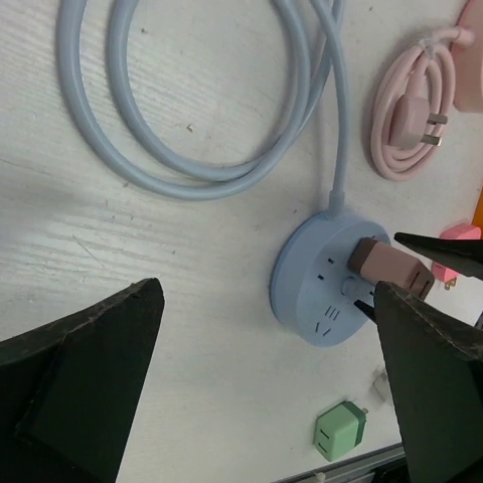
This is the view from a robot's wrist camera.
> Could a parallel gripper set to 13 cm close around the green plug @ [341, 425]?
Yes.
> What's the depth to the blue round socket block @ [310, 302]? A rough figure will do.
27 cm.
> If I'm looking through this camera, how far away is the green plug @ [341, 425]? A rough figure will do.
37 cm.
